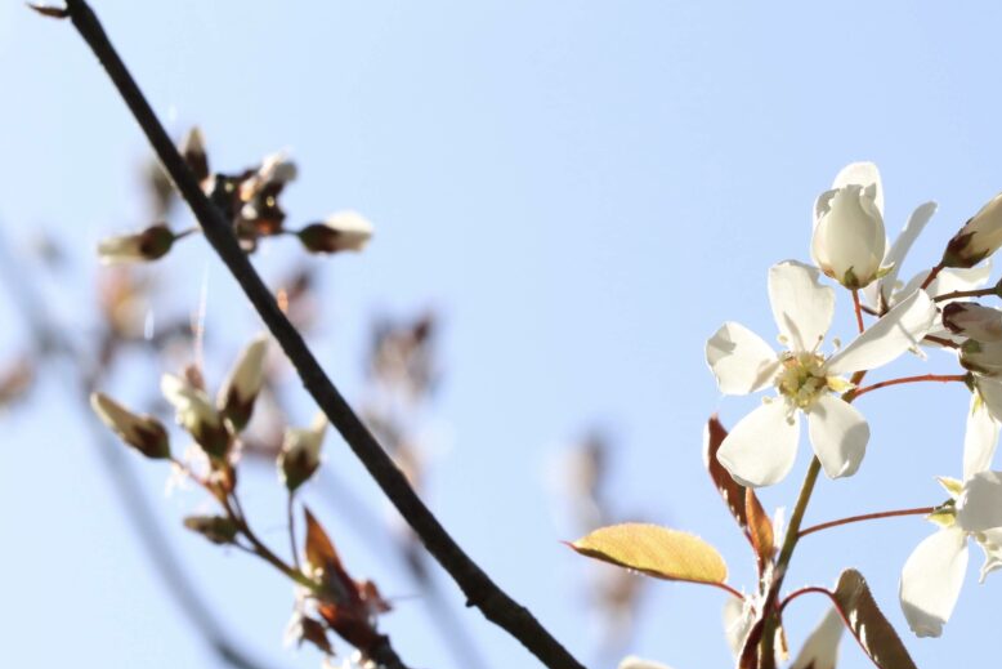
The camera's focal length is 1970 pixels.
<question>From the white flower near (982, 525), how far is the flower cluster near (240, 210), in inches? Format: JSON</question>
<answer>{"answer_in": 4}</answer>
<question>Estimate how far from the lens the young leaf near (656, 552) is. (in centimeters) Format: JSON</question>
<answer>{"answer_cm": 20}</answer>
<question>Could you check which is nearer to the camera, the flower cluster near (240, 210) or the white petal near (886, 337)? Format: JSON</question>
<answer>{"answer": "white petal"}</answer>
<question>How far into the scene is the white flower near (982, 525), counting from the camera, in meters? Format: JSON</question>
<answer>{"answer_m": 0.20}</answer>
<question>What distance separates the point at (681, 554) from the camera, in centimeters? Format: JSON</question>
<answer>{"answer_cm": 20}</answer>
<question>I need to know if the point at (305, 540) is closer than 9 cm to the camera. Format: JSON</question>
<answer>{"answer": false}</answer>
